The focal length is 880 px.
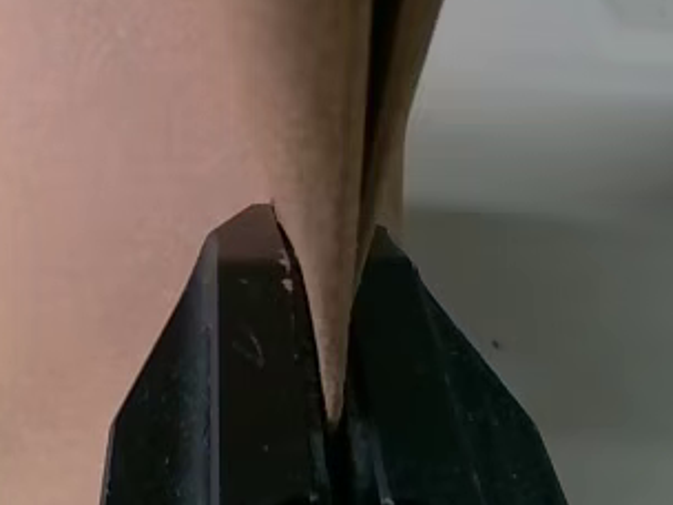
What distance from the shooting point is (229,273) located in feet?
0.232

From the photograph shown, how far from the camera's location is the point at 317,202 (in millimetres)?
69

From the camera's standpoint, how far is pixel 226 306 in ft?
0.224

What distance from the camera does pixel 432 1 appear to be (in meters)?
0.062

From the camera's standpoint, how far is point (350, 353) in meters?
0.068

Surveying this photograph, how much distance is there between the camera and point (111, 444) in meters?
0.062

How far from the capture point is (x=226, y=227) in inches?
2.98

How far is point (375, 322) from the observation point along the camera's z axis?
0.069 metres

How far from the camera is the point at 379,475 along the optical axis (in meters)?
0.062
